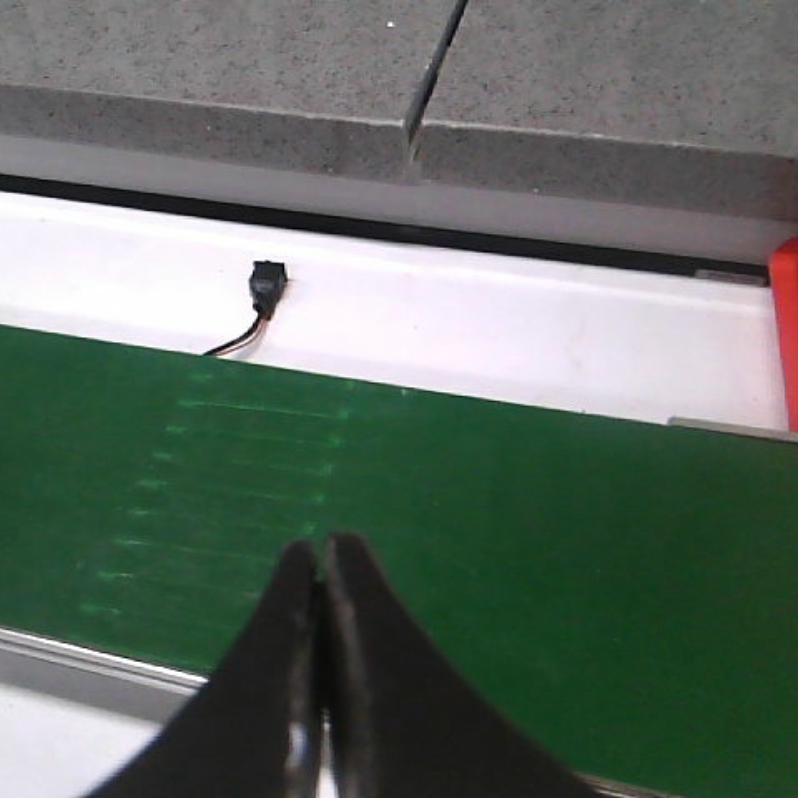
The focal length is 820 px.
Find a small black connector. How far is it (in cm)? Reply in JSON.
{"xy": [266, 278], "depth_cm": 50.4}
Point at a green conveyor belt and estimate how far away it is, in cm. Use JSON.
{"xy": [637, 586], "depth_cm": 30.3}
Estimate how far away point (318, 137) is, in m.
0.482
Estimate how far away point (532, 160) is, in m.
0.456
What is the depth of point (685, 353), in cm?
46.0
